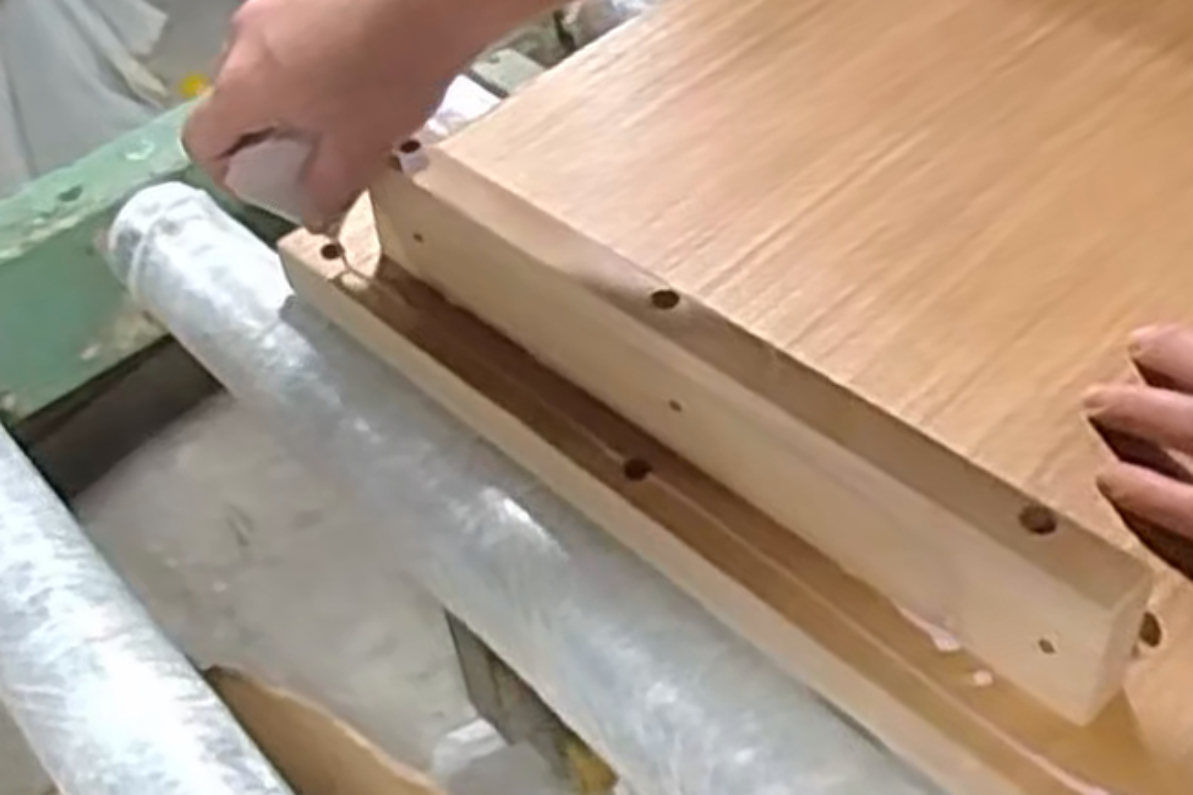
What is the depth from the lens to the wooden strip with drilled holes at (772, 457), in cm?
48.0
